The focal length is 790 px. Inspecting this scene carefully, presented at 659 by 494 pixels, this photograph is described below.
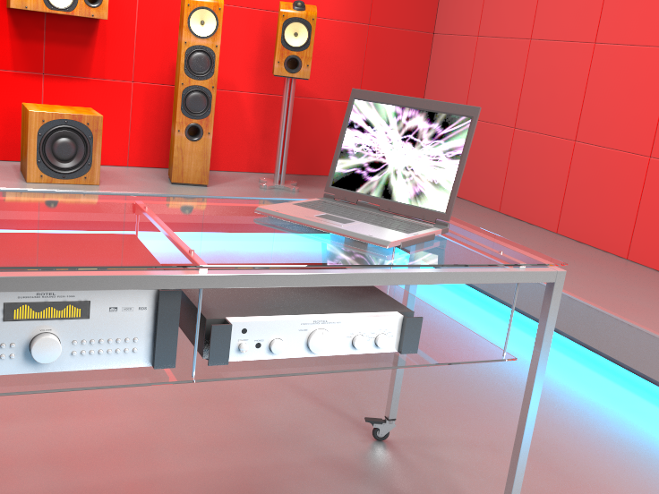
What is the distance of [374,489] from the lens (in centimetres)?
201

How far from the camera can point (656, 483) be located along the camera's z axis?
7.36ft

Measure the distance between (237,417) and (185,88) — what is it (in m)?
2.41

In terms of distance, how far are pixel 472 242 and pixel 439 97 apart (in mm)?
3741

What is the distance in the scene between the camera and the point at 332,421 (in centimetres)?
236

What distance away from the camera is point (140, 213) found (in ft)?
5.31

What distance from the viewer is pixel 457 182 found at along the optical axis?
5.80 feet

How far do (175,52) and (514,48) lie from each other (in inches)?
77.8

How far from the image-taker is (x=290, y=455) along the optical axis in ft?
6.95

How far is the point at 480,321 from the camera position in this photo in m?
3.48

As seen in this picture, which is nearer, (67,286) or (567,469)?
(67,286)

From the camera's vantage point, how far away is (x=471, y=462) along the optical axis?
2.22 m

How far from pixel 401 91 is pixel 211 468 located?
12.6ft

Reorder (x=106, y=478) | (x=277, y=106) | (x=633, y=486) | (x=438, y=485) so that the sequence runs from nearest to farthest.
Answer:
(x=106, y=478)
(x=438, y=485)
(x=633, y=486)
(x=277, y=106)

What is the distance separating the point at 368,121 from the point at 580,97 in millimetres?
2616

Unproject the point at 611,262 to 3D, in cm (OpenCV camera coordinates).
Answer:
(133, 7, 379)

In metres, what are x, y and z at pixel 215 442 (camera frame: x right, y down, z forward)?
(-0.31, 0.53, 2.14)

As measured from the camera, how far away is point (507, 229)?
427 centimetres

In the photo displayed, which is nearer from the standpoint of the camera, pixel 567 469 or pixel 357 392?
pixel 567 469

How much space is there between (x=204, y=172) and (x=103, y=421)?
7.81ft

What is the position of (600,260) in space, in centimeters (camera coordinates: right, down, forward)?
(128, 7, 380)

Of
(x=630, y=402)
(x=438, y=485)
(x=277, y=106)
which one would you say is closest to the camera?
(x=438, y=485)

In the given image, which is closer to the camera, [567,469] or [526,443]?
[526,443]
